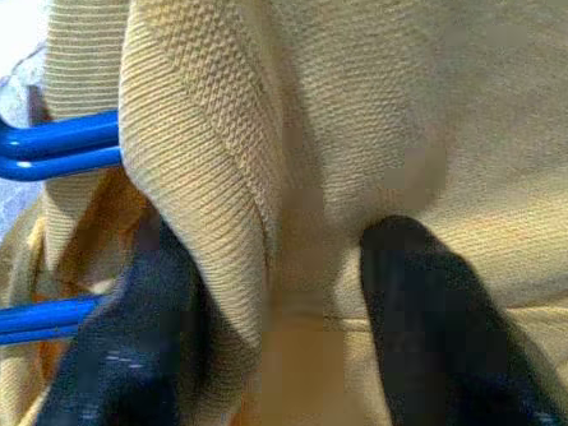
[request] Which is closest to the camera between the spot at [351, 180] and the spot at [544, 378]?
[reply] spot at [544, 378]
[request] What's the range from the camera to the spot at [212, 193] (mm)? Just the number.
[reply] 65
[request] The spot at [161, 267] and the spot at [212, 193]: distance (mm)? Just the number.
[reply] 12
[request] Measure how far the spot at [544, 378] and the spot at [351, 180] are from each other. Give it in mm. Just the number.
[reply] 39
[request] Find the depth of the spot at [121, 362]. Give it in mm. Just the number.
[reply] 56
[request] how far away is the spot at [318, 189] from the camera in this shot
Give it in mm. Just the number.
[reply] 87
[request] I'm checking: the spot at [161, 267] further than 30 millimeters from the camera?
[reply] yes
